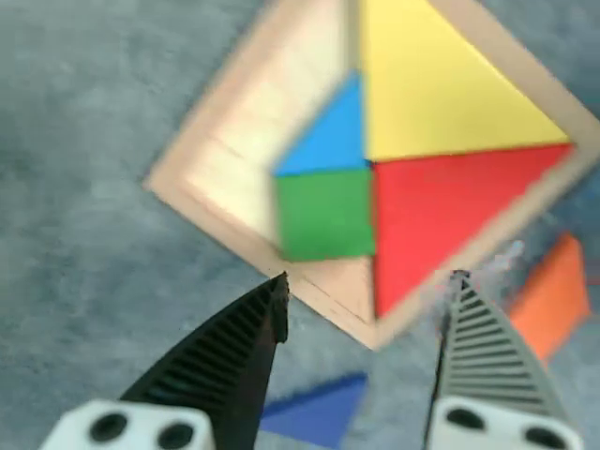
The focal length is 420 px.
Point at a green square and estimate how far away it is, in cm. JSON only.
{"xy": [323, 208], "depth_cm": 15.9}
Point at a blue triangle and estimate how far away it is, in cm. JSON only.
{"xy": [315, 416], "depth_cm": 20.4}
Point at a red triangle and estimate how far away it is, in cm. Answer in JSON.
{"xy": [434, 202], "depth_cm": 15.6}
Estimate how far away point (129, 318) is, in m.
0.199
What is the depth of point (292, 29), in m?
0.143
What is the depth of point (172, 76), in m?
0.155
